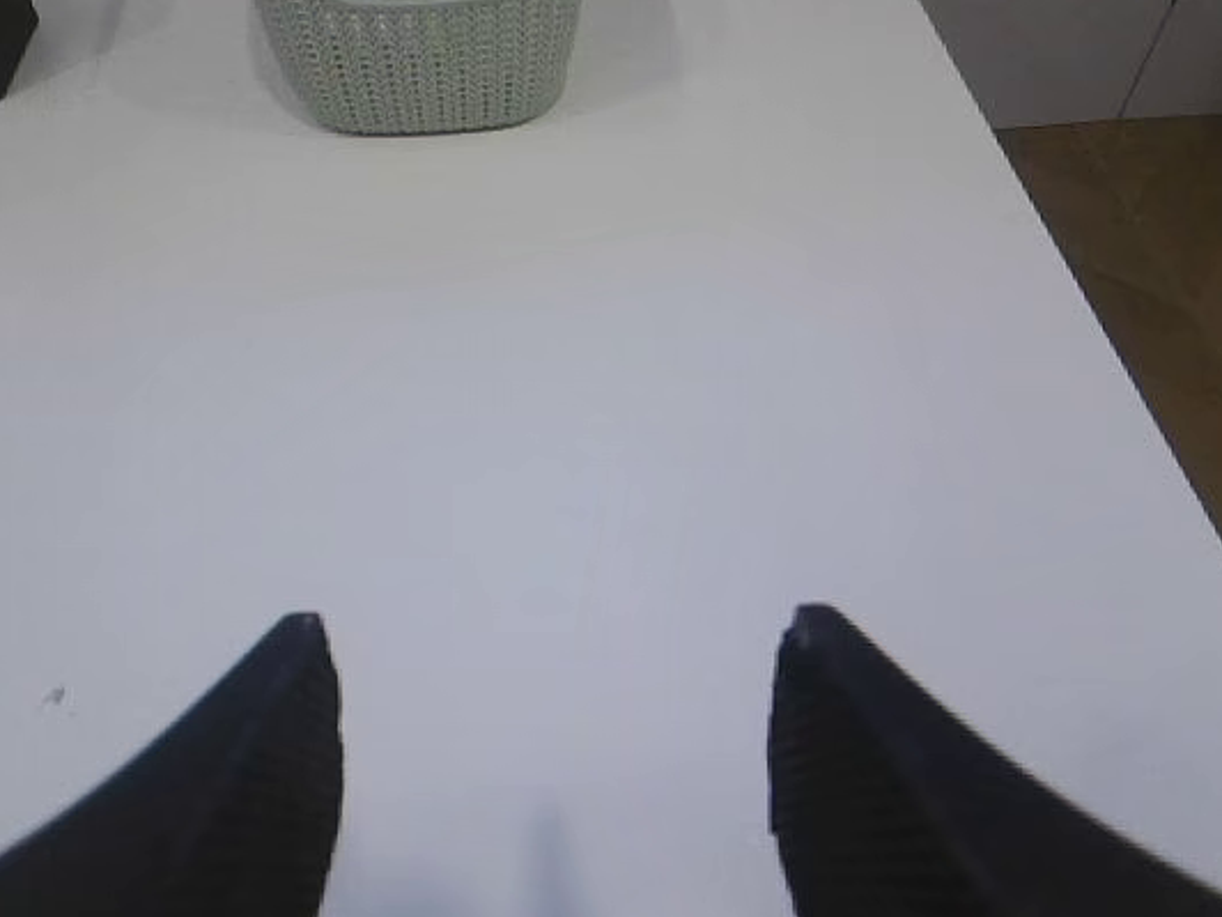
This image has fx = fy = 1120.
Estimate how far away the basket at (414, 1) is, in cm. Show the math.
Physical size ≈ 13.8 cm
Edge pixels: (258, 16), (579, 16)
Size in the image = 579 − 258 = 321 px
Depth = focal length × physical size ÷ size in the image = 1120 × 13.8 ÷ 321 = 48.1 cm
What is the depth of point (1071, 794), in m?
0.335
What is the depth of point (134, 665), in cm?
36.0
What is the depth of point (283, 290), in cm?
46.5
